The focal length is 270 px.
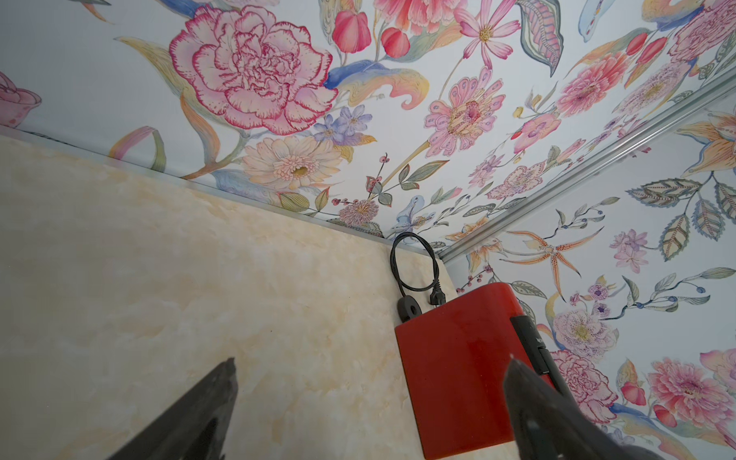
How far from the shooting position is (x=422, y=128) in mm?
417

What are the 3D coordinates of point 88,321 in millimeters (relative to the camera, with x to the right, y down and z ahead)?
(-211, 64, 211)

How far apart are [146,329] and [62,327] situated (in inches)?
1.90

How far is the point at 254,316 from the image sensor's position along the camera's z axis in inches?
12.30

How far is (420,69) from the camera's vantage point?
1.096ft

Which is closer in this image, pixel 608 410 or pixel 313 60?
pixel 313 60

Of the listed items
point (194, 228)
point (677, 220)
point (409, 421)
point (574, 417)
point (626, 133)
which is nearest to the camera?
point (574, 417)

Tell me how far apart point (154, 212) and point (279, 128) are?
0.158 meters

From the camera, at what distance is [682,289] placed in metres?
0.590

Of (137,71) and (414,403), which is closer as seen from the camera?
(137,71)

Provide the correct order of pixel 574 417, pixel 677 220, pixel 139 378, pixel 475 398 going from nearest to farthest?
pixel 574 417 → pixel 139 378 → pixel 475 398 → pixel 677 220

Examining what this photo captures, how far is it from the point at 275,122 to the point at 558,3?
0.370 meters

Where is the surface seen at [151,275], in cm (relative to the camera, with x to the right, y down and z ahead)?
(-20.0, 3.9, 25.8)

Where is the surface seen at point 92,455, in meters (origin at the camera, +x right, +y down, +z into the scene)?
(-0.177, 0.136, 0.183)

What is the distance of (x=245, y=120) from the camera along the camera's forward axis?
0.316 meters

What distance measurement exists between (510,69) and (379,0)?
0.225m

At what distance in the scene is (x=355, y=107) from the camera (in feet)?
1.140

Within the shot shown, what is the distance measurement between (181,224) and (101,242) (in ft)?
0.227

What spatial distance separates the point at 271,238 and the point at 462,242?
670 millimetres

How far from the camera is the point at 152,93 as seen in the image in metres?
0.264

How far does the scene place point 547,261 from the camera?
755mm

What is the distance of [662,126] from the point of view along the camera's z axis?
626 mm

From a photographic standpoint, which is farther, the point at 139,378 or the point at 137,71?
the point at 137,71
